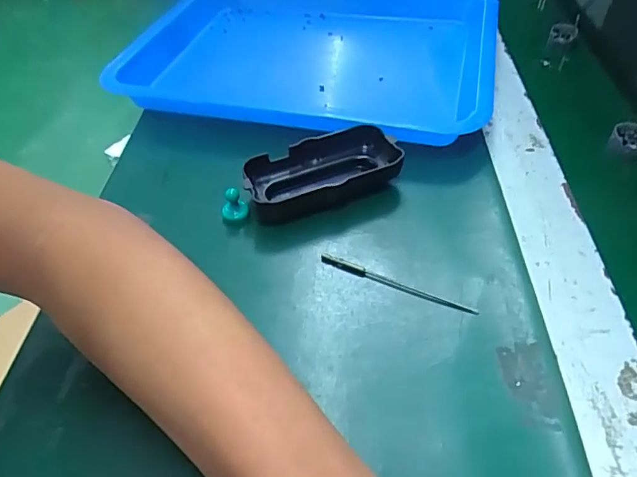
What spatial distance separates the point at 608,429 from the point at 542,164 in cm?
20.2

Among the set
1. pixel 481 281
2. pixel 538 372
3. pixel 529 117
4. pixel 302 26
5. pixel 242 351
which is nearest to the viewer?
pixel 242 351

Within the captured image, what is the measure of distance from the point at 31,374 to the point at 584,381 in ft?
0.972

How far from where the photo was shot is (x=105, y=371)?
0.735ft

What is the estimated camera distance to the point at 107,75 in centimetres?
41.6

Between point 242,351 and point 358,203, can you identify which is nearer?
point 242,351

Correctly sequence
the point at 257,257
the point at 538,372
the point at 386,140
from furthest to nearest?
the point at 386,140 → the point at 257,257 → the point at 538,372

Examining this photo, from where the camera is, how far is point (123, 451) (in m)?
0.229

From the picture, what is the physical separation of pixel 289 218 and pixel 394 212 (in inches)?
2.89

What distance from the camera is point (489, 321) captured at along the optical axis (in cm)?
26.7

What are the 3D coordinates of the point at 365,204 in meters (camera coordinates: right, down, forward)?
(0.033, -0.024, 0.341)

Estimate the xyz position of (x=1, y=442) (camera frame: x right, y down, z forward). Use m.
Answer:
(-0.157, 0.101, 0.234)

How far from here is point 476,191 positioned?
0.340 m

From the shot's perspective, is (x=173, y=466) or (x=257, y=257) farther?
(x=257, y=257)

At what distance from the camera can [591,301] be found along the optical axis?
278 millimetres

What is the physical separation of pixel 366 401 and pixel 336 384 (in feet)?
0.057

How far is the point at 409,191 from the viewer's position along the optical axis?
0.348m

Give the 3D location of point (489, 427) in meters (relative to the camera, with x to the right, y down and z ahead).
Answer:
(0.081, 0.089, 0.227)

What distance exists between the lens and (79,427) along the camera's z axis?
0.787 feet

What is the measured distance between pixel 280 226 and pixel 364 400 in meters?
0.135

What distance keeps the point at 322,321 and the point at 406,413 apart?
0.069m

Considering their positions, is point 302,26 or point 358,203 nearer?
point 358,203

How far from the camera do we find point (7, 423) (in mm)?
243
